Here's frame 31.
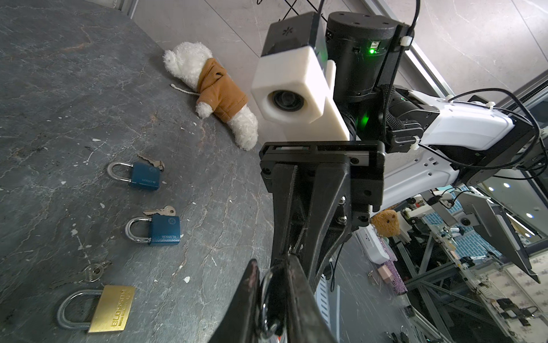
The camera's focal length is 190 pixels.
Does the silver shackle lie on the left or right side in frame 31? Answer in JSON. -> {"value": "left"}
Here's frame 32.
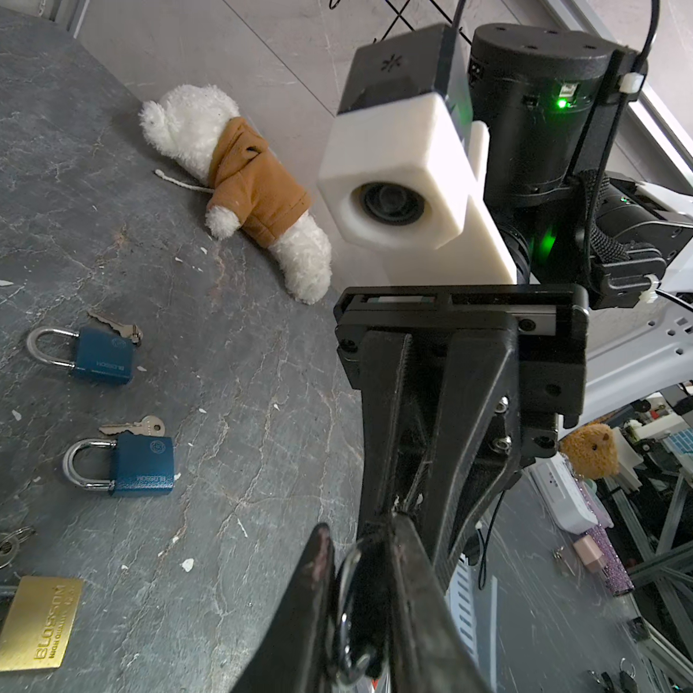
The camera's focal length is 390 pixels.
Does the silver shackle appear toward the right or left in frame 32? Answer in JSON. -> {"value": "left"}
